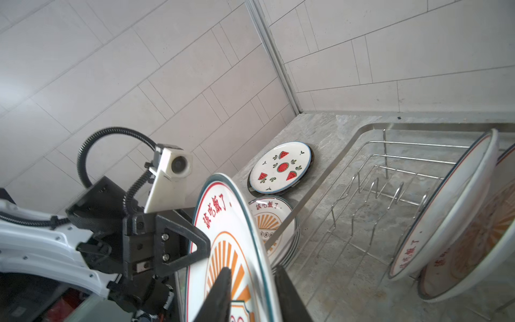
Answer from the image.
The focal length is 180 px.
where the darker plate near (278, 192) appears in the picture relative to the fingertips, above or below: above
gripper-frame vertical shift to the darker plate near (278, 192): down: 18 cm
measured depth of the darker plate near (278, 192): 49 cm
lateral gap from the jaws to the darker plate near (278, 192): right: 9 cm
